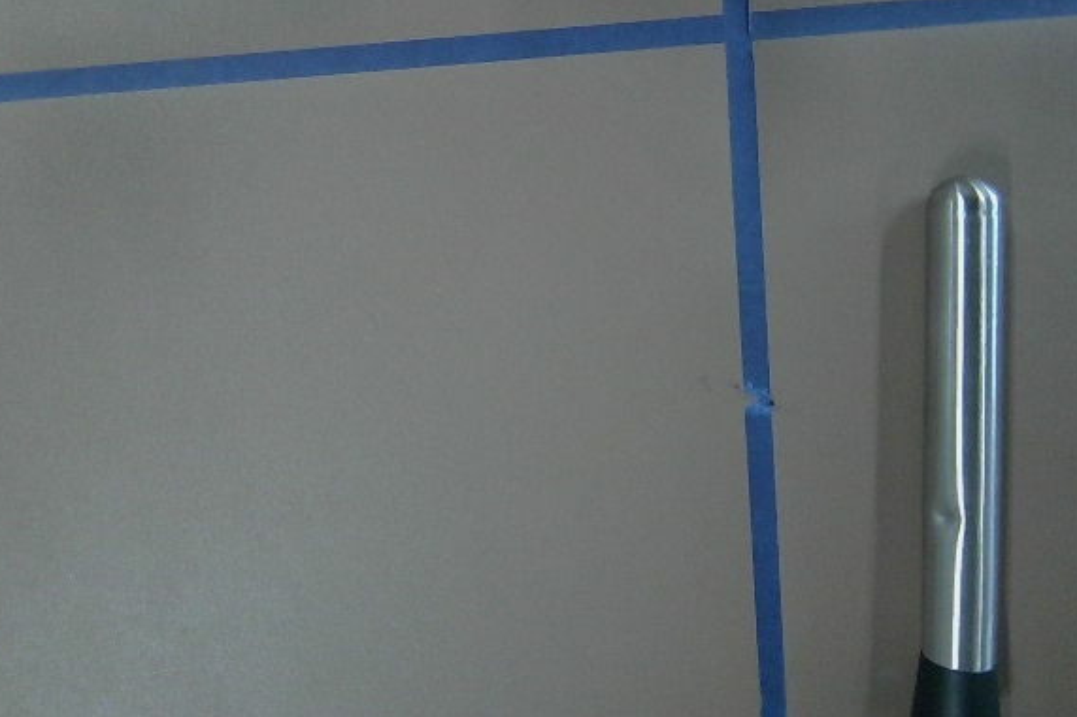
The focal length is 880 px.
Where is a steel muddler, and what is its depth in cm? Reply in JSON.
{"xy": [962, 438], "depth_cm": 30.9}
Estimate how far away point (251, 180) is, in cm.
32.0
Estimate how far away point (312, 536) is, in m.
0.333
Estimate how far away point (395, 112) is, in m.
0.316
